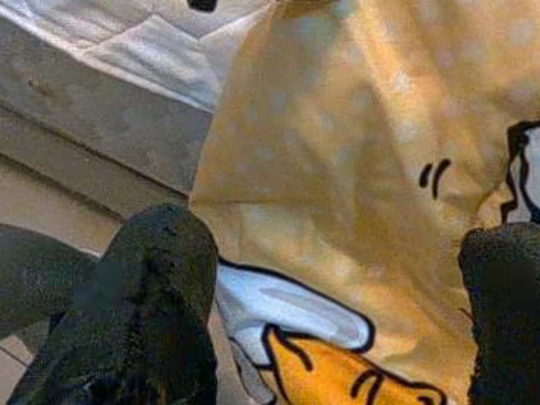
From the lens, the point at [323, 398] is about 46 cm away.
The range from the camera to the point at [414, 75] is 32 cm.
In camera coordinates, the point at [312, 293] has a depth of 47 cm.
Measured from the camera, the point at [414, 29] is 31 cm away.
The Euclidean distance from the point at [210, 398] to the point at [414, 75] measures 27 cm.
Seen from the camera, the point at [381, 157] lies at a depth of 36 cm.
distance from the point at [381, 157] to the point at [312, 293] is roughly 15 cm
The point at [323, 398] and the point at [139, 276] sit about 41 cm from each other.
